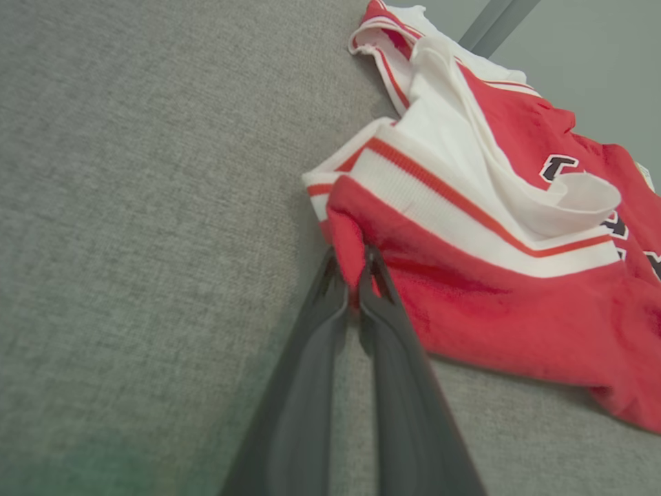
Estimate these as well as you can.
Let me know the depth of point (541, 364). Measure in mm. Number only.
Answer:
120
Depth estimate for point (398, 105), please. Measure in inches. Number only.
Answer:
6.5
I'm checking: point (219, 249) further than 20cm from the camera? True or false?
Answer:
false
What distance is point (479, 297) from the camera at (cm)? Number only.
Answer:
12.2
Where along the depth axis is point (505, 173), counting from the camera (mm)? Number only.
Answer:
136
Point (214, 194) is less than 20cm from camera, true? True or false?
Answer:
true
